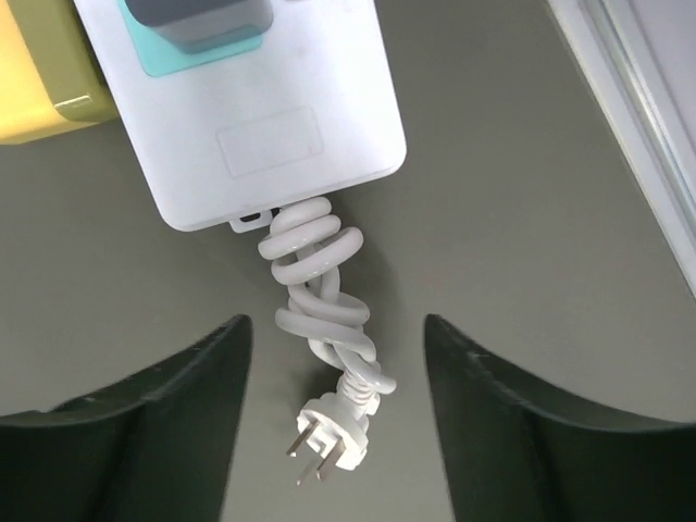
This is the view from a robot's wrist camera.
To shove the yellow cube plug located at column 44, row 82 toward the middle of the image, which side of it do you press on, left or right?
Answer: left
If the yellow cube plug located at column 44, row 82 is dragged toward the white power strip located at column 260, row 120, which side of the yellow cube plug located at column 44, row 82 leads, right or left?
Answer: right
